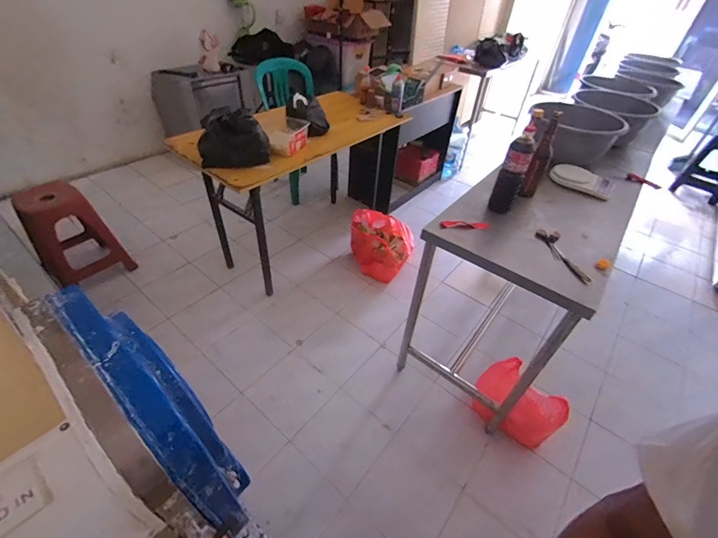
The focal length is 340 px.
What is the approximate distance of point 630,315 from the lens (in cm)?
192.7

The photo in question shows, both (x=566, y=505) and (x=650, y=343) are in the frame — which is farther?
(x=650, y=343)

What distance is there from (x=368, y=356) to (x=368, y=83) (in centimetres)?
158.8

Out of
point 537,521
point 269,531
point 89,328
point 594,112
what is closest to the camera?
point 89,328

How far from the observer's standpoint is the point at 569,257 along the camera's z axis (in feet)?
3.265

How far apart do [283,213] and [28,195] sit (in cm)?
148.0

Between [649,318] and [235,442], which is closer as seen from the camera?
[235,442]

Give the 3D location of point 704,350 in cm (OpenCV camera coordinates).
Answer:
(183.8, 43.5, 182.1)

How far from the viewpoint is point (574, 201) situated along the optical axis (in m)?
1.240

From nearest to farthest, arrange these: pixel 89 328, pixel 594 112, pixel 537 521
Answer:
pixel 89 328 < pixel 537 521 < pixel 594 112

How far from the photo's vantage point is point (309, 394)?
146.7cm

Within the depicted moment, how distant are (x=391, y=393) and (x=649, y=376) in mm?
1294

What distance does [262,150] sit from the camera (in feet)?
4.936

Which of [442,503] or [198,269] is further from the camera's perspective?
[198,269]

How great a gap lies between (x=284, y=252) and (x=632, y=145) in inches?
71.70

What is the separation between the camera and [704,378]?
1693 millimetres

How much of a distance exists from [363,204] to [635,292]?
6.317 ft

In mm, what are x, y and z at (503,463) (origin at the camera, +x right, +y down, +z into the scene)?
(541, 727, 1279)

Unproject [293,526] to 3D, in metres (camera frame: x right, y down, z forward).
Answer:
(-0.207, 0.812, 1.080)

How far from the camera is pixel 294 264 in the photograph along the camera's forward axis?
2159mm

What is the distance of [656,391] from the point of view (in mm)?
1622

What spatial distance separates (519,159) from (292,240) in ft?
5.029

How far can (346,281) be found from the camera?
2.115 m
